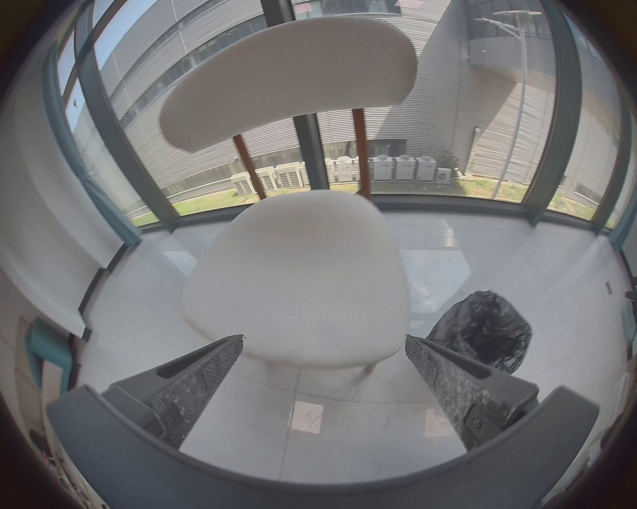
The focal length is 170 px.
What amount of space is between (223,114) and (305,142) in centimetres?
47.7

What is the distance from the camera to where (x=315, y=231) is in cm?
31.0

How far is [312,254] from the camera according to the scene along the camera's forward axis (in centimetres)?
27.9

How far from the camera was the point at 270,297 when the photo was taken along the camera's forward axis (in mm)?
245

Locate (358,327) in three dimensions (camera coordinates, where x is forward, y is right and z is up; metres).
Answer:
(0.195, 0.047, -0.084)

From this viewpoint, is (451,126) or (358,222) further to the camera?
(451,126)

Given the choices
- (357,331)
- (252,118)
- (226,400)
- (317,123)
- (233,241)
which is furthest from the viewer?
(317,123)

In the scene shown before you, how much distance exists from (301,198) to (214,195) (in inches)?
42.84

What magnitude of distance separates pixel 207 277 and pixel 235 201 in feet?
3.41

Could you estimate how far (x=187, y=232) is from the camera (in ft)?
4.13

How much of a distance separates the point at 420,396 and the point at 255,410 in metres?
0.56

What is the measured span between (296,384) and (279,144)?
1067mm

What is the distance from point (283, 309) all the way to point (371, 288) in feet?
0.40

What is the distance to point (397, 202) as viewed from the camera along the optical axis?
35.83 inches

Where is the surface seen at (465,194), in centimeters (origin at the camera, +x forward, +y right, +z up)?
(84.3, 92.1, 39.8)

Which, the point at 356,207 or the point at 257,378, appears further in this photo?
the point at 257,378

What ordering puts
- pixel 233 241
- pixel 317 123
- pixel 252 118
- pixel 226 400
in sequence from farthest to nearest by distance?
pixel 317 123 → pixel 226 400 → pixel 233 241 → pixel 252 118

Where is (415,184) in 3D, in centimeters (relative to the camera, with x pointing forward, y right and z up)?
(88.0, 56.3, 42.3)

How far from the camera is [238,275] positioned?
0.28 m

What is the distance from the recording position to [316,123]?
2.148 feet

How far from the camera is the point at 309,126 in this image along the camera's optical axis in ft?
1.93

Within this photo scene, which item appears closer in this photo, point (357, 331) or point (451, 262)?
point (357, 331)

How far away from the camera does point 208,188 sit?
106.9 cm
